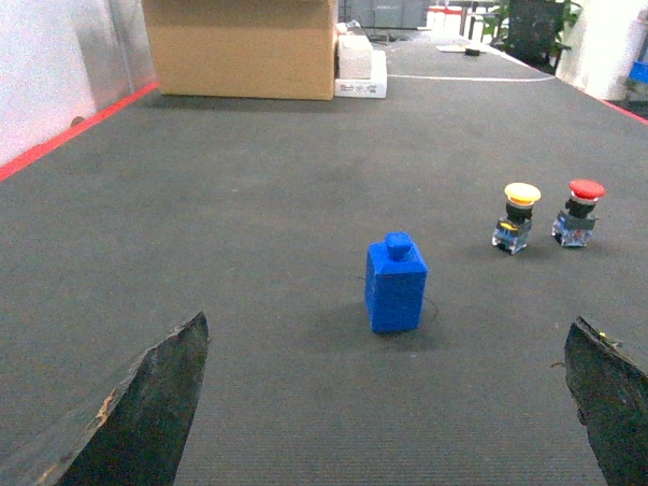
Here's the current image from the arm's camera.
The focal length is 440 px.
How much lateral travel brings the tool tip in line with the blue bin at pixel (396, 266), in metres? 0.033m to the right
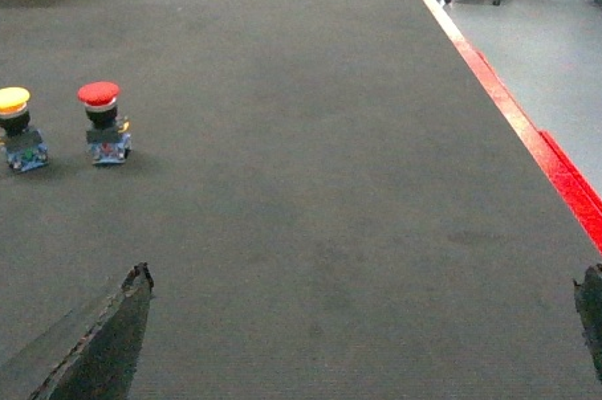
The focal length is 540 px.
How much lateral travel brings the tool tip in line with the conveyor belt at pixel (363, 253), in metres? 0.028m to the right
